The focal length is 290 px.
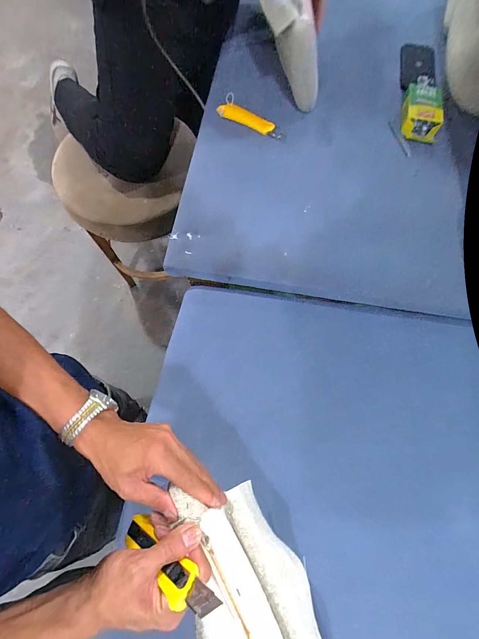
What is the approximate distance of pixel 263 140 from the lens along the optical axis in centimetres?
64.6

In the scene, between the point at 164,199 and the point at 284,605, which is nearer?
the point at 284,605

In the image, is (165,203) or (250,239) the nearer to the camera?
(250,239)

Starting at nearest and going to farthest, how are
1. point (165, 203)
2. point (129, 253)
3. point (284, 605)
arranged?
point (284, 605)
point (165, 203)
point (129, 253)

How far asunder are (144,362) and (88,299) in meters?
0.417

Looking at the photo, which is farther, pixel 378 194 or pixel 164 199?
pixel 164 199

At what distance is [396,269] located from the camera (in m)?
0.572

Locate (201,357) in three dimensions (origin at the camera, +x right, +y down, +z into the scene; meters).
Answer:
(-0.070, 0.070, 0.551)

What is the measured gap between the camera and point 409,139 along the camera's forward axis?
63.2cm

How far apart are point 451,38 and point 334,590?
113.9 cm

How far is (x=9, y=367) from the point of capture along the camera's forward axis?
0.295m

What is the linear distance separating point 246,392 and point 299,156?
0.499m

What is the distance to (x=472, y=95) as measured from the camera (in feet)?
2.094

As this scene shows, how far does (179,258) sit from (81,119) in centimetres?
83.1

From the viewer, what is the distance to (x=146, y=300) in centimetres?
134.5

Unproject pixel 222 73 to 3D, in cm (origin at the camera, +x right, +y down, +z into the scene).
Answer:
(-4.0, -59.1, 70.7)

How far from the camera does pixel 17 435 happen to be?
11.16 inches

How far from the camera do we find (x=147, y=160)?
1.112 meters

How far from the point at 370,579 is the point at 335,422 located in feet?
0.770

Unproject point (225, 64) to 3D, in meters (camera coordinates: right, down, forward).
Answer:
(-0.034, -0.605, 0.696)

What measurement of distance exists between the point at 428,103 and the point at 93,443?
896 mm

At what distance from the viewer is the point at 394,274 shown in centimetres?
57.1

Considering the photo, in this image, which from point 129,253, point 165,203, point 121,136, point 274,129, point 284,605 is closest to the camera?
point 284,605
